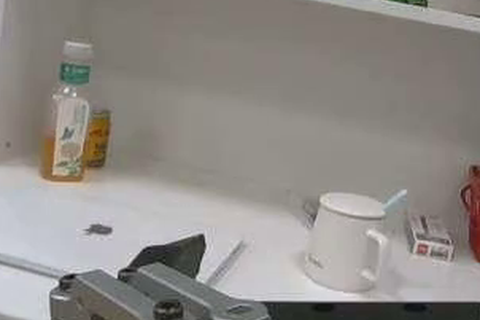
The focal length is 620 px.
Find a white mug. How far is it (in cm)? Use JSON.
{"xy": [347, 238], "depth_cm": 71.5}
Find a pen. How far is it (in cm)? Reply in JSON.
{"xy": [223, 265], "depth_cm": 71.6}
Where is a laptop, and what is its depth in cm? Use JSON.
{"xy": [15, 252], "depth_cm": 64.2}
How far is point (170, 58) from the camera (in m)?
1.093
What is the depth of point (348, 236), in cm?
71.5
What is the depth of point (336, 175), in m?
1.079
